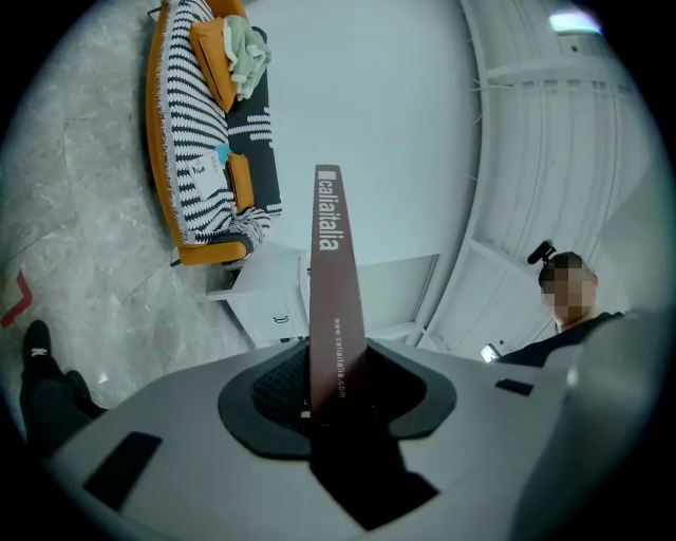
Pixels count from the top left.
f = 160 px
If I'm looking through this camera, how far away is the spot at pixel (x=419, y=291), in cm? 238.4 cm
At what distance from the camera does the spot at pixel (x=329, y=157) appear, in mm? 1116 mm
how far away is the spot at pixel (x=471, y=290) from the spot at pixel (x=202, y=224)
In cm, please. 274.5 cm
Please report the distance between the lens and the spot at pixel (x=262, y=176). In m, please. 1.016 m
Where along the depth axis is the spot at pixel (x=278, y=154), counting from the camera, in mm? 1031 mm
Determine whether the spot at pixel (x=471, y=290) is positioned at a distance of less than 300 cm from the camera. yes
